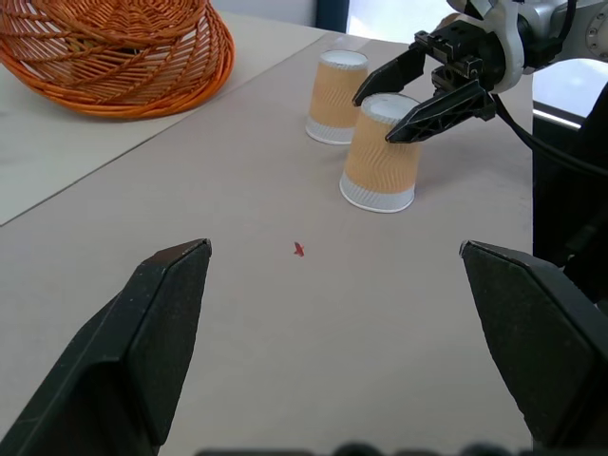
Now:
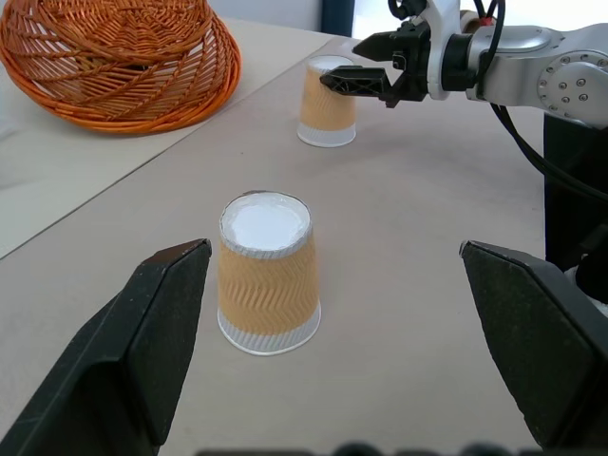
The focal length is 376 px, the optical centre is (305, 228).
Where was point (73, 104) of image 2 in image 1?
[63, 86]
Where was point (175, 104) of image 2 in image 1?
[166, 89]
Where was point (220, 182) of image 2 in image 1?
[211, 167]
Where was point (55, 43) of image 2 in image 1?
[45, 23]
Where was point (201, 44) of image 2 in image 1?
[195, 30]
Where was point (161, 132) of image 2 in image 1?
[152, 118]
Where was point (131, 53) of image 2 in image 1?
[123, 36]
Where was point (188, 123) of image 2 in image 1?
[180, 109]
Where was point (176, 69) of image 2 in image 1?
[168, 54]
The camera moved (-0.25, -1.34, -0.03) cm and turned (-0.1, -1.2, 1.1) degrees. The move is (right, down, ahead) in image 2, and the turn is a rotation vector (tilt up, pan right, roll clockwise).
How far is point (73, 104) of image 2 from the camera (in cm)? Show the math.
Match in image 1: (63, 86)
Lens distortion: too large to triangulate
Estimated depth ~ 39.4 cm
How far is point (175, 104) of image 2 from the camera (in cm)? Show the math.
Match in image 1: (166, 89)
Lens distortion: small
Without the rotation = (166, 89) rotated by (0.1, 1.2, -1.1) degrees = (172, 92)
Disparity in y = 92 - 104 = -12 px
Pixels from centre = 92 - 228 = -136 px
Depth = (focal length * move down - pixels from centre * move ahead) / disparity = (376 * (-1.34) - (-136) * (-0.03)) / (-12) = (-503.84 - 4.08) / (-12) = -507.92 / (-12) = 42.3 cm
